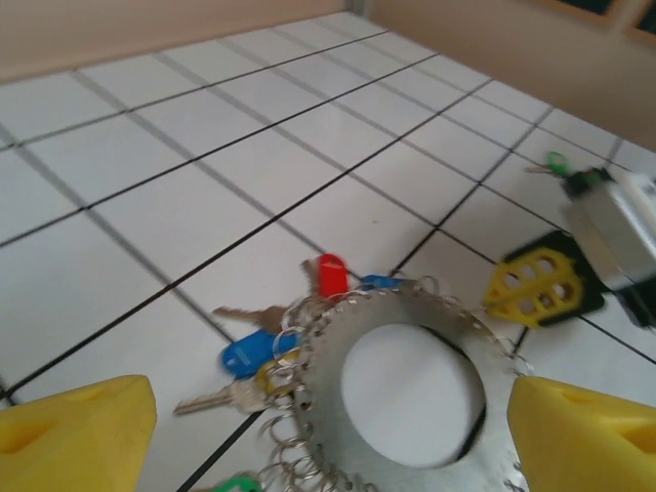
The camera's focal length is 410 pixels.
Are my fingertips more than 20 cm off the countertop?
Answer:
no
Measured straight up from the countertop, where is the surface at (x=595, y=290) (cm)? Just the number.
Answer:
7.6
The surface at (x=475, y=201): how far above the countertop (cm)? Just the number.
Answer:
0.0
